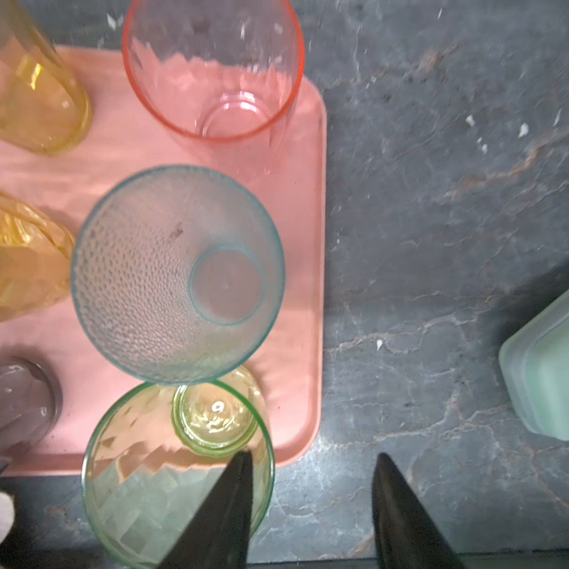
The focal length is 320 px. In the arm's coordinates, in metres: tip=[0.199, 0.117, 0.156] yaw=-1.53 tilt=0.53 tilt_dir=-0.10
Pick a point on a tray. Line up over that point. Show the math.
Tray: at (128, 143)
Spot straight below the gripper: (293, 369)
Offset right in the picture ≈ -0.120 m
Offset up in the picture ≈ 0.155 m
Picture right, in the arm's axes = (cos(yaw), sin(yaw)) = (cos(-1.53), sin(-1.53)) = (0.041, -0.999)
Picture up, in the arm's axes = (-sin(yaw), cos(yaw)) = (0.999, 0.041)
Move = offset right × picture right + offset up × picture up = -0.120 × (0.041, -0.999) + 0.155 × (0.999, 0.041) = (0.150, 0.126) m
Goal = tip + move = (0.199, 0.117) + (0.150, 0.126) = (0.349, 0.243) m
Length of the move = √(0.150² + 0.126²) = 0.196 m
Lined up before moving (within 0.02 m)? 0.196 ≥ 0.02, so no
